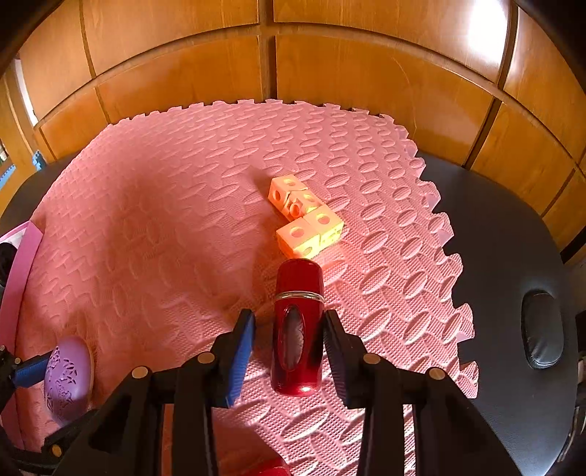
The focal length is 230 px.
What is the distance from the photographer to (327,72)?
0.813 ft

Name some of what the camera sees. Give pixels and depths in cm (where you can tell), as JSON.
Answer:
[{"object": "red bottle", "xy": [298, 329], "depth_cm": 10.4}, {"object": "egg", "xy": [67, 380]}, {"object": "wooden panel wall", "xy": [329, 73], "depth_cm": 24.9}]

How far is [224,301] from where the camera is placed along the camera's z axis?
13.3cm

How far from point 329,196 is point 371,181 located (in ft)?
0.166

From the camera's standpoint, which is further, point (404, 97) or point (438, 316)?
point (404, 97)

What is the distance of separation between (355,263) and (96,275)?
206 mm

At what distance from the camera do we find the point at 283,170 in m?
0.197

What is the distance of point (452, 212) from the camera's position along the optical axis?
18.9 centimetres

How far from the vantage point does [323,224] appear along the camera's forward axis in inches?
5.43

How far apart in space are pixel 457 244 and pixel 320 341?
158 mm

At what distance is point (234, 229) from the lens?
0.161m

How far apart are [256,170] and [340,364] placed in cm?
17.5

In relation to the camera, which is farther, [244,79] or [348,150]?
[244,79]

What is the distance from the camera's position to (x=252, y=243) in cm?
15.5

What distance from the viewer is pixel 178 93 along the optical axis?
0.946 ft

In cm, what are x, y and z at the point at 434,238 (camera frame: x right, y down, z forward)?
(12.4, -1.5, 16.2)

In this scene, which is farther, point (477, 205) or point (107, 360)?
point (477, 205)

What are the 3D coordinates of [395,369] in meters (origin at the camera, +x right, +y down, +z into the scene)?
(0.040, 0.043, 0.070)
